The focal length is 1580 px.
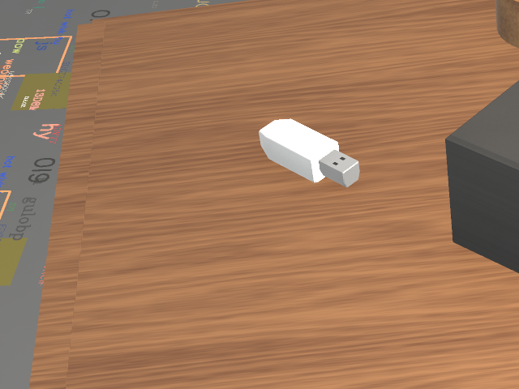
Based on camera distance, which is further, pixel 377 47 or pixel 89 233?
pixel 377 47

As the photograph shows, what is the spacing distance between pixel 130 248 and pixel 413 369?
11.5 centimetres

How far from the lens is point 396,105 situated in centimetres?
58.2

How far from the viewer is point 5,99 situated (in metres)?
1.107

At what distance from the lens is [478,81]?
1.926 feet

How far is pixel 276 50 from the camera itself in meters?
0.621

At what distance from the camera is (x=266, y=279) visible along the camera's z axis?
515 millimetres

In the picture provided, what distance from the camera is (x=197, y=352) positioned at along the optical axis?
493mm

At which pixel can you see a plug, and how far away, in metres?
(307, 152), 0.548 metres

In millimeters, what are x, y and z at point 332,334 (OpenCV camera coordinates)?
(23, 43, 491)

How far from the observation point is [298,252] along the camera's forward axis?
0.524 m

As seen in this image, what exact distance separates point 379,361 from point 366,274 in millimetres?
40

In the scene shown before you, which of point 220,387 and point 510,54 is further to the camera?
point 510,54

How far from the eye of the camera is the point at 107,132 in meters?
0.593

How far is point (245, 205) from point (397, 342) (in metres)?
0.089

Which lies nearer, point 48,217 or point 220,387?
point 220,387

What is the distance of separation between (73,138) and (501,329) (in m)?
0.191

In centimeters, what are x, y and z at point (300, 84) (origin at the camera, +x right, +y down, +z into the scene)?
(1.6, -4.2, 60.1)
